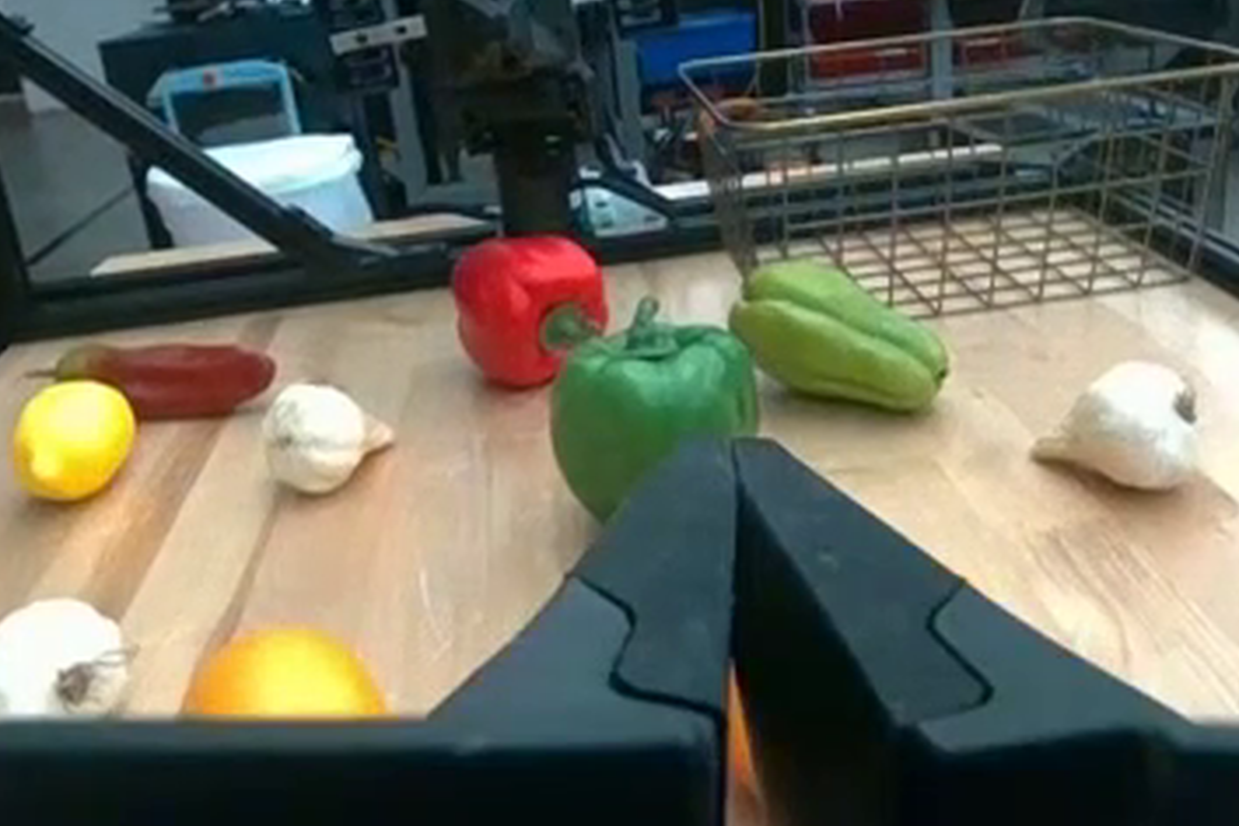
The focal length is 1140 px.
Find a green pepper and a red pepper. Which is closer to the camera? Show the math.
Green pepper: at (659, 383), depth ≈ 40.7 cm
Red pepper: at (526, 278), depth ≈ 56.9 cm
Comparison: 40.7 < 56.9
Closer to the camera: green pepper
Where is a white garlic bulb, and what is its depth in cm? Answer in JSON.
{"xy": [43, 670], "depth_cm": 34.8}
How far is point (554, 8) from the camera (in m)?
0.565
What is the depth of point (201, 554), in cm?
46.8
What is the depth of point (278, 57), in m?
2.686
